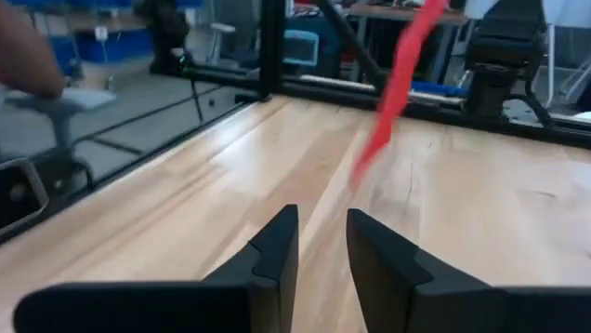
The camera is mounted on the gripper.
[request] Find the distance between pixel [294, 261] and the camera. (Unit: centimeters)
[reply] 8.5 centimeters
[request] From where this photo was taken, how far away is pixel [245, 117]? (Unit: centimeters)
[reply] 43.9 centimeters
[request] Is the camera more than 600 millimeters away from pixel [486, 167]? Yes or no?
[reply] no
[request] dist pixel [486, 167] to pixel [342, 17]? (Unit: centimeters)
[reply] 30.2 centimeters
